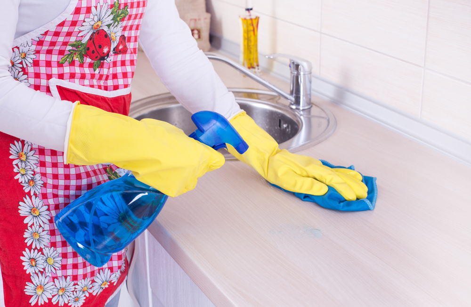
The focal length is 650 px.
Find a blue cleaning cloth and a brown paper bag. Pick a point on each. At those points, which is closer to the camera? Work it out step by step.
Blue cleaning cloth: at (338, 198), depth ≈ 98.5 cm
Brown paper bag: at (199, 28), depth ≈ 172.5 cm
Compare the depths: 98.5 < 172.5
Closer: blue cleaning cloth
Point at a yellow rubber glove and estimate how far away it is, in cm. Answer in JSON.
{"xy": [141, 149], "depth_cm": 82.9}
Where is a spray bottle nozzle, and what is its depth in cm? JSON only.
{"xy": [216, 132], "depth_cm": 89.7}
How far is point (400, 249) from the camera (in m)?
0.904
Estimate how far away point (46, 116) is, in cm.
80.1
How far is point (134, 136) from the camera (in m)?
0.832
